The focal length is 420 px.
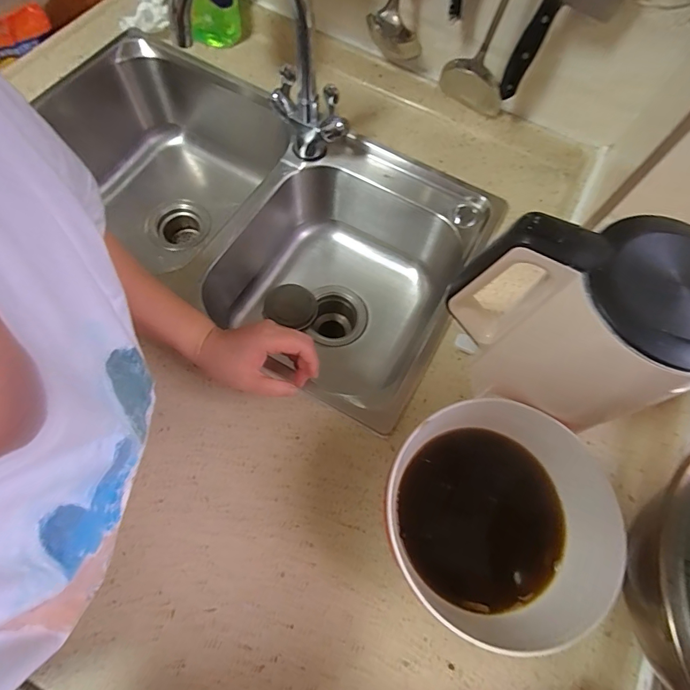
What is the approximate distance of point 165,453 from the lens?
444mm

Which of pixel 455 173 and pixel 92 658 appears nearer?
pixel 92 658

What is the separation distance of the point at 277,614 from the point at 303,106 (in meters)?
0.61

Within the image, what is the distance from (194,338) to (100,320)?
0.439 feet

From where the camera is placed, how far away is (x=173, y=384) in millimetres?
476

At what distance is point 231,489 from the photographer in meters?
0.43

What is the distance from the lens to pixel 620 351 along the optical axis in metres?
0.33

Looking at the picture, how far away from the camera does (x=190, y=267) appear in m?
0.54

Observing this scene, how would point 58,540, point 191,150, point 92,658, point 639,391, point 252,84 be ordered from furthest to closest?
point 191,150 → point 252,84 → point 92,658 → point 639,391 → point 58,540

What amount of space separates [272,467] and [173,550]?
12.2cm

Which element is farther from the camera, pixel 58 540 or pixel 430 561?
pixel 430 561

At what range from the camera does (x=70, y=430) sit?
0.25 meters

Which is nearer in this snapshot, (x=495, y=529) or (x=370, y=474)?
(x=495, y=529)

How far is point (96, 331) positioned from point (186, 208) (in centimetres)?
57.3

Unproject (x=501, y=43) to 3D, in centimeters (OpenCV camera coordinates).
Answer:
(21.2, -40.9, 56.5)

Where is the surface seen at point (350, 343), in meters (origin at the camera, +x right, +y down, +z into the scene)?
(0.009, -0.002, 0.671)

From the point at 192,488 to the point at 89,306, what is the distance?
0.23 metres

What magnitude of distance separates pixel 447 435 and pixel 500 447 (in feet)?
0.18

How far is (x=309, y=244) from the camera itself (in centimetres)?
74.0

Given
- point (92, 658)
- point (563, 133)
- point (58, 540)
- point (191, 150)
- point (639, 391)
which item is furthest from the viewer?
point (191, 150)

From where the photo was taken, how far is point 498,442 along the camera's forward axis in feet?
1.41

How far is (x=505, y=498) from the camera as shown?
1.350ft

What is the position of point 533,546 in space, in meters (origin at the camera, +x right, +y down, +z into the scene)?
(0.182, 0.194, 0.401)
